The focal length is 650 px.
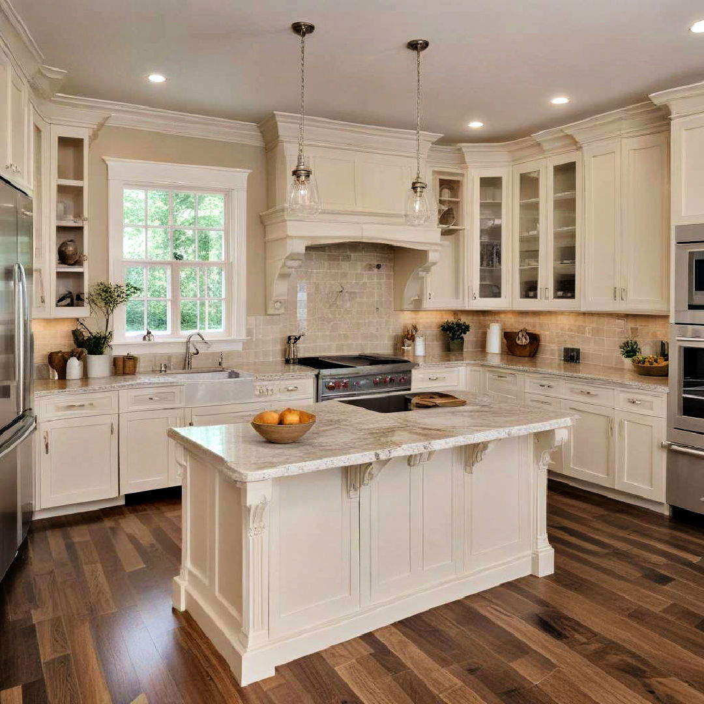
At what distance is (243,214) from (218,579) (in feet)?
11.3

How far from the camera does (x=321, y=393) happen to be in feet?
17.2

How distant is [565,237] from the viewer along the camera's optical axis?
563cm

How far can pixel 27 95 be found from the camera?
3.91 meters

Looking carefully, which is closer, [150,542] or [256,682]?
[256,682]

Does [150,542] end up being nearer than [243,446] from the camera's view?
No

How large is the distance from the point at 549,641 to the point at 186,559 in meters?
1.70

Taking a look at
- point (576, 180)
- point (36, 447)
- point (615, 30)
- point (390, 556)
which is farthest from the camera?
point (576, 180)

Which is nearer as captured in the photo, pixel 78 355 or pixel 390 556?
pixel 390 556

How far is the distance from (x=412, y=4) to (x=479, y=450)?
223 cm

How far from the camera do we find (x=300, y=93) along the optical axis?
4.60 meters

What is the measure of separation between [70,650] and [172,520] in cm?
163

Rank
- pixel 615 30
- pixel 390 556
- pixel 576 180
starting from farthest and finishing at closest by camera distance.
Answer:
pixel 576 180 → pixel 615 30 → pixel 390 556

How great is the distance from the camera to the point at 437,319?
6.66 m

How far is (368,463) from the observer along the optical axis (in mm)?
2783

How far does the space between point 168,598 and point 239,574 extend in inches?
31.9

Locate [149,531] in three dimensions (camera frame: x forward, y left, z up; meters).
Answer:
(4.17, 1.29, -1.15)

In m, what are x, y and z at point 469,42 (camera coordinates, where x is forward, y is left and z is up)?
(3.70, -0.67, 1.76)

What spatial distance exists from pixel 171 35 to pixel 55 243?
5.93 ft

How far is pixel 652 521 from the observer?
4.41 meters

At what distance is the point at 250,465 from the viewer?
2.40m

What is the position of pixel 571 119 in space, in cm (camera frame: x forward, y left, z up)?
(534, -179, 190)

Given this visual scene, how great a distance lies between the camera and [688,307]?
14.4ft
